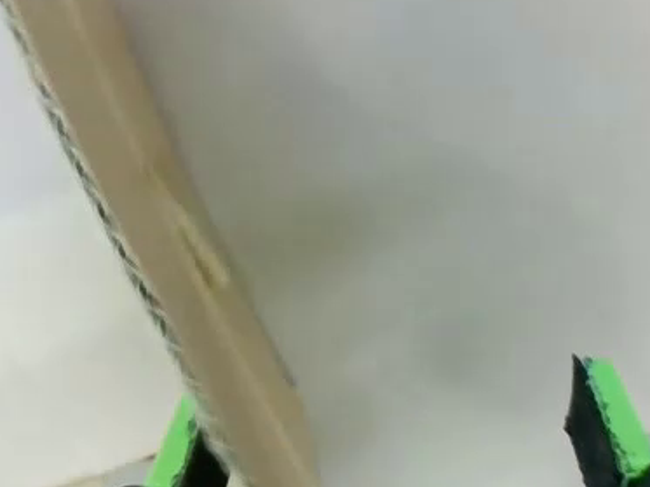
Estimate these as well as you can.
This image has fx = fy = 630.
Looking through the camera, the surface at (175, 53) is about 0.291 m away.
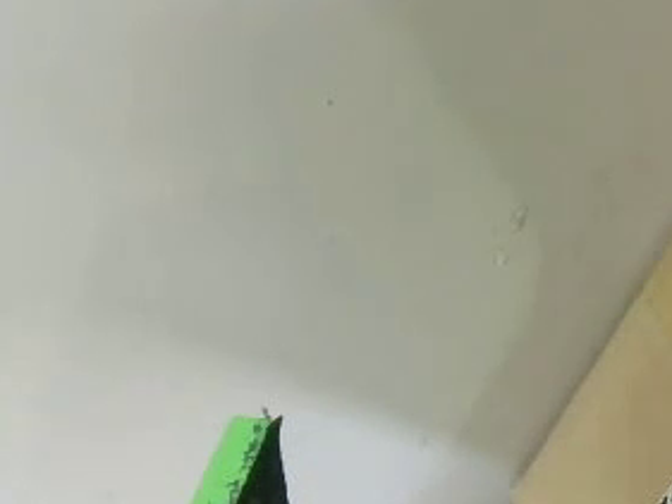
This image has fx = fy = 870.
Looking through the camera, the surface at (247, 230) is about 0.276 m away.
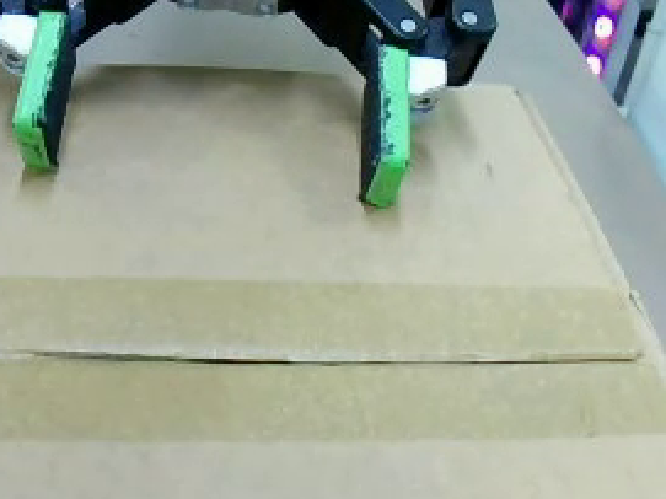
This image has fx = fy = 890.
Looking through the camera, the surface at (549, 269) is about 0.228 m away.
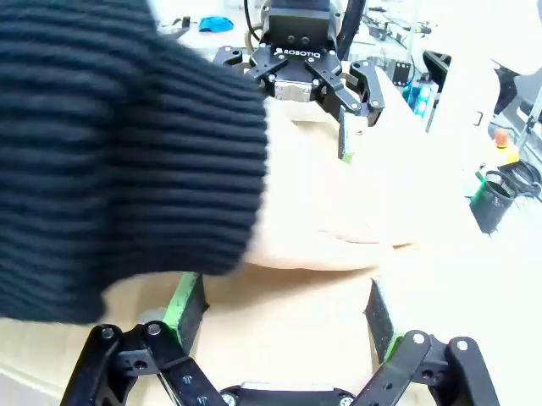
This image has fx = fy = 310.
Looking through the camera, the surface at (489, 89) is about 0.460 m away.
